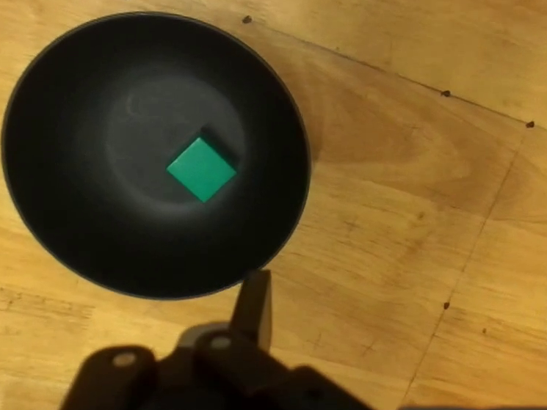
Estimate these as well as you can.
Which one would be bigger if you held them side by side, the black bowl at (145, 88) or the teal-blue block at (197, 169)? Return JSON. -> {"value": "black bowl"}
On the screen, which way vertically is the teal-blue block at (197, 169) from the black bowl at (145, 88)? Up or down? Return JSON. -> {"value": "down"}
